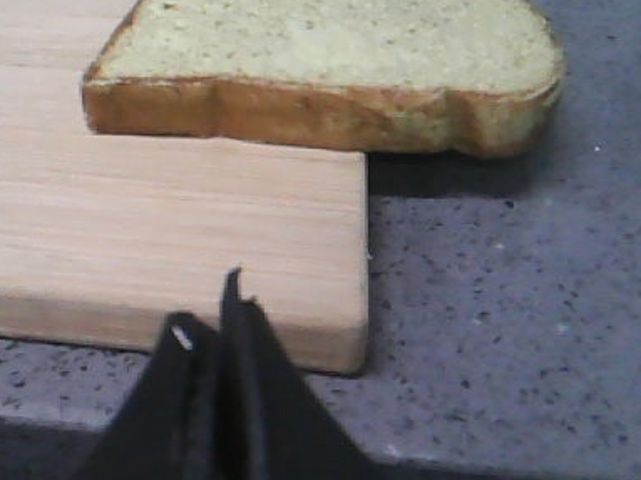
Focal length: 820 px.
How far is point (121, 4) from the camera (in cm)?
33.8
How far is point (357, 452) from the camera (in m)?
0.078
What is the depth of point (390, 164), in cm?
26.6
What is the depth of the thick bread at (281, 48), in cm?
25.4
